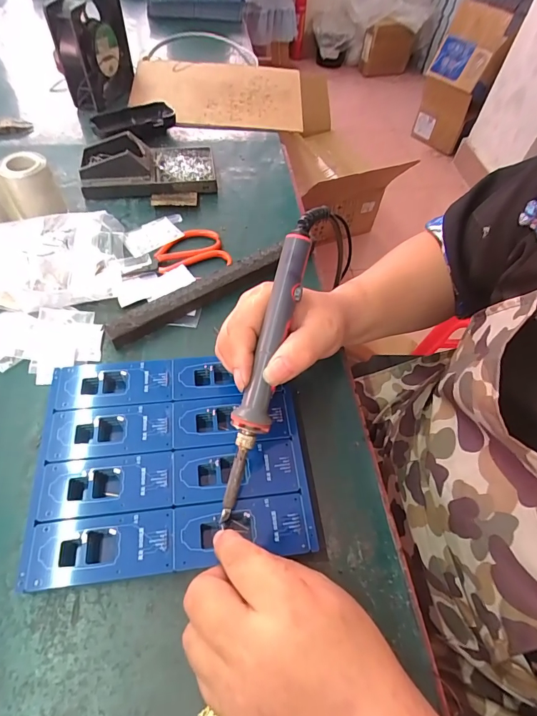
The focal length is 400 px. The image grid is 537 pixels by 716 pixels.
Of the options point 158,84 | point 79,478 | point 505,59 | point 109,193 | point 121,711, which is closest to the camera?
point 121,711

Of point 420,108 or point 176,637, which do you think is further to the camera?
point 420,108

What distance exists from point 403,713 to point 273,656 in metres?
0.069

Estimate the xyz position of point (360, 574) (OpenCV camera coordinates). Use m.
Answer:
(0.065, 0.153, 0.280)

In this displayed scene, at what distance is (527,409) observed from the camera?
259 mm

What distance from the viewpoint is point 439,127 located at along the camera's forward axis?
185.1 centimetres

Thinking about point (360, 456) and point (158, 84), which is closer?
point (360, 456)

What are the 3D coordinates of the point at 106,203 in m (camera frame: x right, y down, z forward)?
(-0.195, -0.187, 0.479)

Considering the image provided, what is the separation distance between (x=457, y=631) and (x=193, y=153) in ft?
1.955

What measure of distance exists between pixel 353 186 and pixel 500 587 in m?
1.288

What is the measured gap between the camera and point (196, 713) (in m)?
0.234

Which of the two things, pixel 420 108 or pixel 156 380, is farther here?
pixel 420 108

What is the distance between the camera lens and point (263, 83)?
0.627 m

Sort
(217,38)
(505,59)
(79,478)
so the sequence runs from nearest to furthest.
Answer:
(79,478) < (217,38) < (505,59)

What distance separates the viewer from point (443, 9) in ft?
6.780

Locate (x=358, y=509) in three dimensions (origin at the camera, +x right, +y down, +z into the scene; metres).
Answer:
(0.069, 0.115, 0.301)

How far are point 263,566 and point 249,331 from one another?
0.142 metres

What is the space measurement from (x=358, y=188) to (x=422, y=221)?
0.833 meters

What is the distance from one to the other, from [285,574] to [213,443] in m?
0.120

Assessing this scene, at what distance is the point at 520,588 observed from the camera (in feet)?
0.795

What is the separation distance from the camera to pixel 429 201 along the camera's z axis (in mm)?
1977

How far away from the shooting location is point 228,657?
0.632 ft

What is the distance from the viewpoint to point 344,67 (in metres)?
2.186
